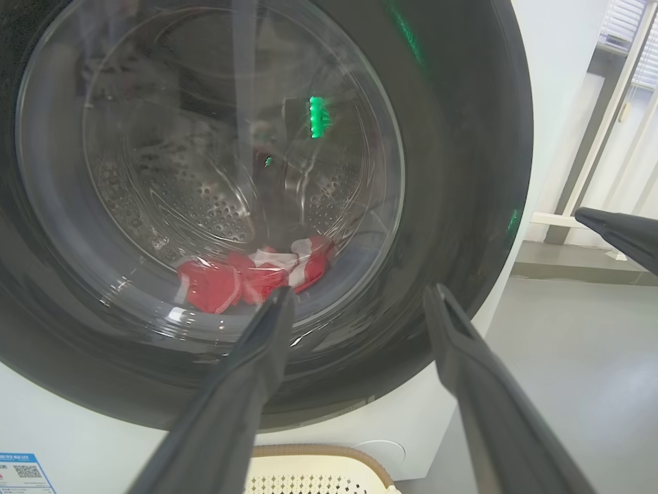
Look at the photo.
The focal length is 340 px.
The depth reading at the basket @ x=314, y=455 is 41.4 cm.
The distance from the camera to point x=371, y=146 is 29.6 cm.
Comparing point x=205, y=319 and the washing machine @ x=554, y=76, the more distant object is point x=205, y=319.
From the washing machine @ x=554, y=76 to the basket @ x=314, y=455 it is 48.1 cm.
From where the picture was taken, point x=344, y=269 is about 35.5 cm away.
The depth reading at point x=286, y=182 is 35.5 cm.
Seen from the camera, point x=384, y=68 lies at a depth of 22.5 cm.
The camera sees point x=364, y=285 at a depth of 32.9 cm.
